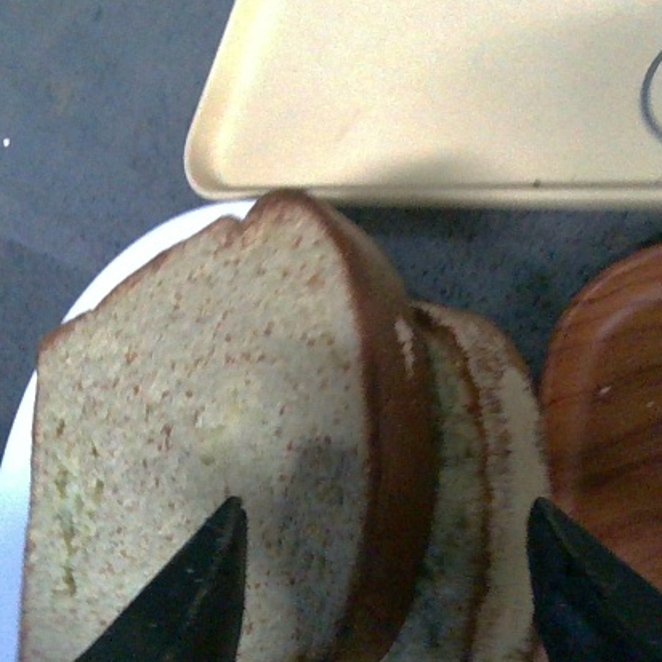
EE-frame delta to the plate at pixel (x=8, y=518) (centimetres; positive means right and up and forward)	[-14.0, -11.1, 11.8]
